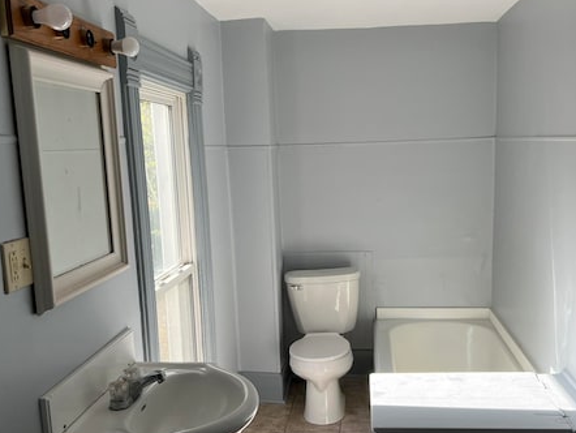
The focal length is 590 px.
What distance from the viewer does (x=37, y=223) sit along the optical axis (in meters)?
1.53

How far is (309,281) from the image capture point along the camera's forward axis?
3.66 m

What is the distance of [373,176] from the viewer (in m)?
3.84

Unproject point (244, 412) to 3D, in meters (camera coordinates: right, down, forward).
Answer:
(-0.12, 0.56, 1.67)

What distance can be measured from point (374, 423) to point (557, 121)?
57.5 inches

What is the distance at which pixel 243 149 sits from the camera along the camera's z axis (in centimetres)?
357

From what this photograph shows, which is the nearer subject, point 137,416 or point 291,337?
point 137,416

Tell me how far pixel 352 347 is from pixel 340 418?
0.63 m

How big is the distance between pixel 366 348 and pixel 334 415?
676 millimetres

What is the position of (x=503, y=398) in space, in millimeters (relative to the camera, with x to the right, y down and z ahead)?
(801, 675, 2140)

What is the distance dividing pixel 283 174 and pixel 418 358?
4.81 feet

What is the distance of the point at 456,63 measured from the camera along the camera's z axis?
3697 millimetres

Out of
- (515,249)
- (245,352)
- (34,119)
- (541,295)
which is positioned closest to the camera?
(34,119)

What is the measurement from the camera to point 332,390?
345 centimetres

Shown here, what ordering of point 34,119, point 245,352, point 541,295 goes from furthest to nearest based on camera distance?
point 245,352 > point 541,295 > point 34,119

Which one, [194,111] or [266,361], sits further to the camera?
[266,361]

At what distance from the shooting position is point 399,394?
7.27 feet

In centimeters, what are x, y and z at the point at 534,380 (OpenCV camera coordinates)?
(100, 66, 232)

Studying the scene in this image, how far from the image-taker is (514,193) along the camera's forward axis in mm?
3203

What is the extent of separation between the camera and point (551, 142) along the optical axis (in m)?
2.53

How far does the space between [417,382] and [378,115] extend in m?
1.96

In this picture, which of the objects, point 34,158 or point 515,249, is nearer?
point 34,158

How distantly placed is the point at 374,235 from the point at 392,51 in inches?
46.2
